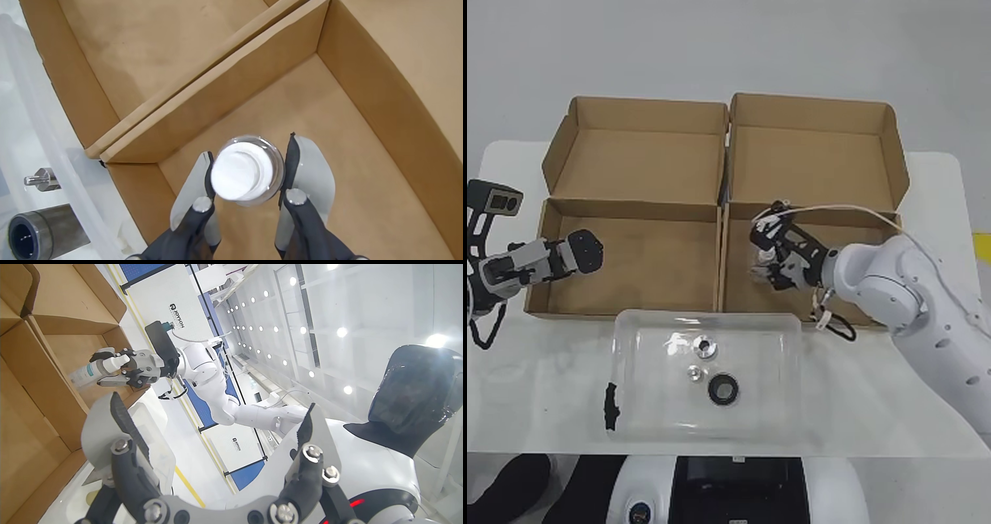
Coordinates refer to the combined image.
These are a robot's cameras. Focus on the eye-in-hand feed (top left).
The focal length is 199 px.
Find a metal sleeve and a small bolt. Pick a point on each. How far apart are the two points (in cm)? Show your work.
Metal sleeve: at (42, 232), depth ≈ 16.4 cm
Small bolt: at (40, 178), depth ≈ 18.5 cm
Offset in the image plane ≈ 5.1 cm
Depth offset = 18.5 - 16.4 = 2.1 cm
Total distance = √(offset in the image plane² + depth offset²) = √(5.1² + 2.1²) = 5.5 cm
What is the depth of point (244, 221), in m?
0.199
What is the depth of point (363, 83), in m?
0.154
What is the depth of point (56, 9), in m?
0.227
